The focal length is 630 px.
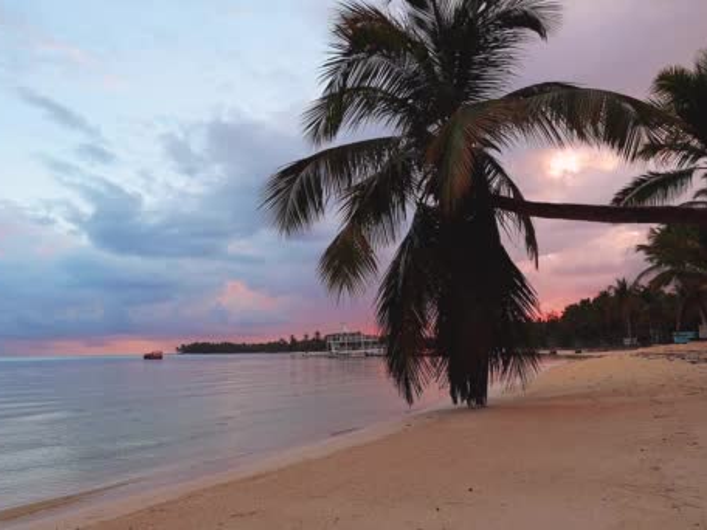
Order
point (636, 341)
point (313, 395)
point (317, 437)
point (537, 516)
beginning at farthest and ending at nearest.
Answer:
point (636, 341)
point (313, 395)
point (317, 437)
point (537, 516)

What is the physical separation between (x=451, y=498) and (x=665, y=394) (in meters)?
8.16

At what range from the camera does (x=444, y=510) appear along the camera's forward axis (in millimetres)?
4650

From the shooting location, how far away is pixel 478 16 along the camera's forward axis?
1108cm

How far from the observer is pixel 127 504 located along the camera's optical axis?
722 centimetres

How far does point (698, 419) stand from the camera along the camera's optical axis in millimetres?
8032

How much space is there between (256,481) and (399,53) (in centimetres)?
728

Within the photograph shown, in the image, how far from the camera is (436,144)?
7650mm

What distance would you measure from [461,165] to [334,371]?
58.1 meters

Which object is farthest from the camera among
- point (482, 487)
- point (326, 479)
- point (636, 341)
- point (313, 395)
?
point (636, 341)

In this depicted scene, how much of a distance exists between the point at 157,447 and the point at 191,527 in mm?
9656

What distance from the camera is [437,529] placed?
4196mm

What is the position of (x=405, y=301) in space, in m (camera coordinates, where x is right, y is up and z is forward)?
(0.90, -0.63, 11.02)

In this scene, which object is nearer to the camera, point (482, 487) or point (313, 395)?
point (482, 487)

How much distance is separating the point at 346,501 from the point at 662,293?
74.6m

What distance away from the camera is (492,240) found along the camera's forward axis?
36.1 feet

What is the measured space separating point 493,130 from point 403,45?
368 centimetres

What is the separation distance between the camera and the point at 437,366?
38.0 feet

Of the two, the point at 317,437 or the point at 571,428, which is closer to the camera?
the point at 571,428

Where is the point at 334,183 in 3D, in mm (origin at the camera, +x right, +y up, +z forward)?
(-354, 1474, 11370)

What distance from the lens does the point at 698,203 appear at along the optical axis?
18784 millimetres

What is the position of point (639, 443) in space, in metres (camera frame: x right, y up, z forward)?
(3.00, -1.88, 6.74)

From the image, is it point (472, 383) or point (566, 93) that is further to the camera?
point (472, 383)
